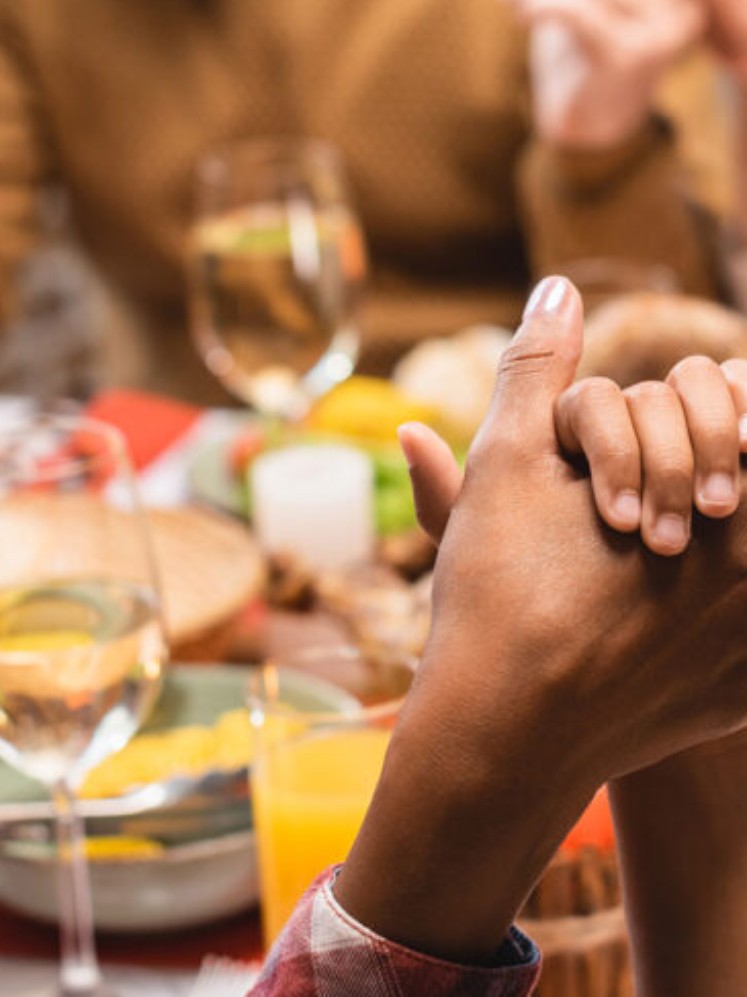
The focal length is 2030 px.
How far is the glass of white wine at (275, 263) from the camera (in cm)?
143.3
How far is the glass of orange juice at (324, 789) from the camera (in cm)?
87.6
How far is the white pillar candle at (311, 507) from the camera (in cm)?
132.2
